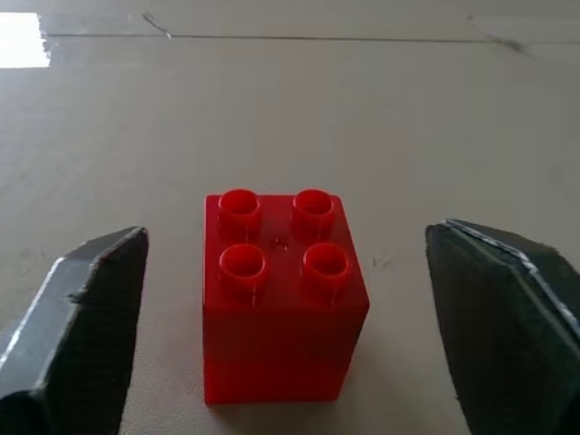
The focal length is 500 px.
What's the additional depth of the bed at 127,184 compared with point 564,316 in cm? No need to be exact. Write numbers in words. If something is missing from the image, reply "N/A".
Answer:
N/A
